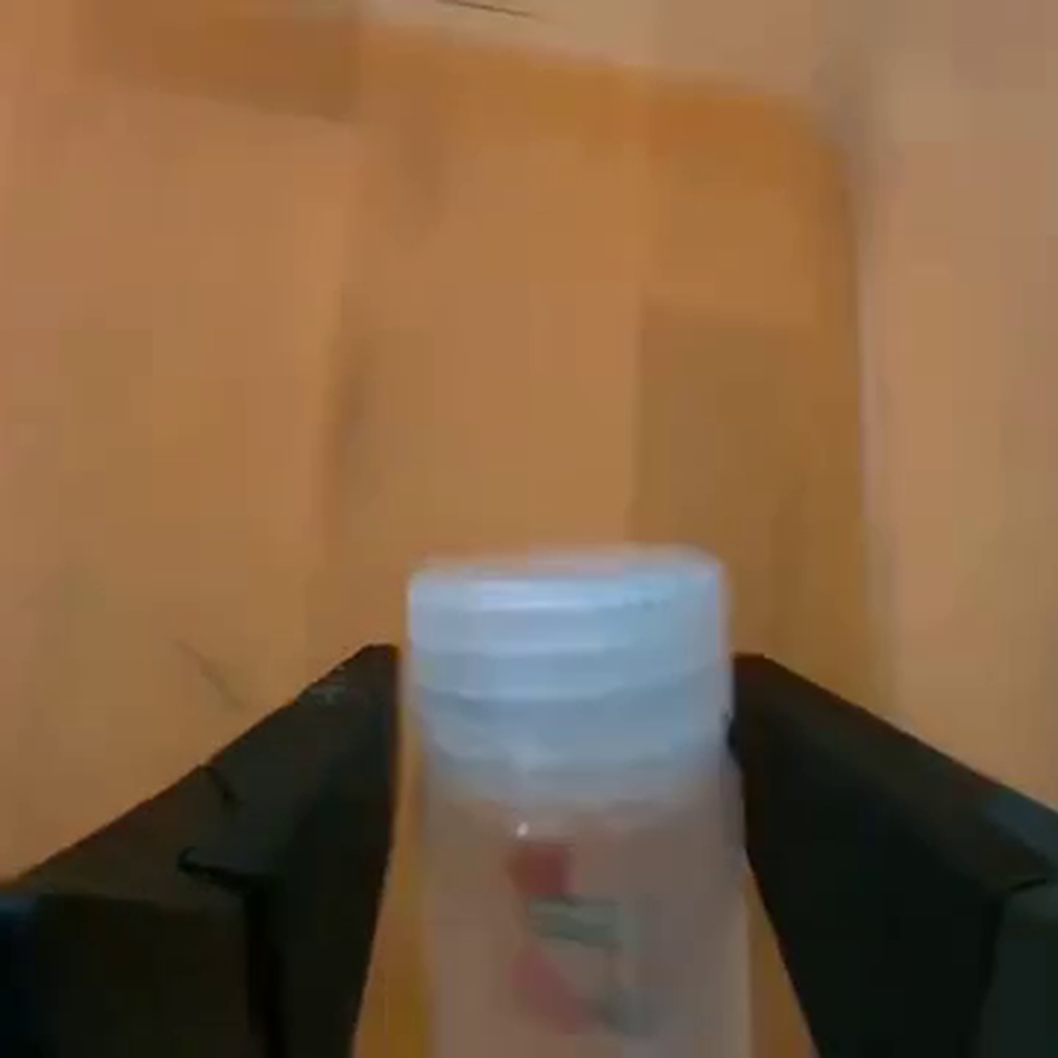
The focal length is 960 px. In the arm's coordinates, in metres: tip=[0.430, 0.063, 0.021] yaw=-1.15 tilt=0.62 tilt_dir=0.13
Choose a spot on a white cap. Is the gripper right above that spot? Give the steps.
White cap: pixel (565, 771)
Going straight down, the gripper lands at: (577, 703)
Gap right in the image ≈ -0.006 m
Gap up in the image ≈ -0.007 m
Image right, in the arm's axes = (cos(yaw), sin(yaw)) = (cos(-1.15), sin(-1.15)) = (0.408, -0.913)
Image up, in the arm's axes = (-sin(yaw), cos(yaw)) = (0.913, 0.408)
Move = gap right · image right + gap up · image up = -0.006 · (0.408, -0.913) + (-0.007) · (0.913, 0.408) = (-0.009, 0.003) m
New position = tip + move = (0.430, 0.063) + (-0.009, 0.003) = (0.421, 0.066) m
Distance to move = √((-0.009)² + 0.003²) = 0.009 m
Lined up (within 0.02 m)? 0.009 < 0.02, so yes
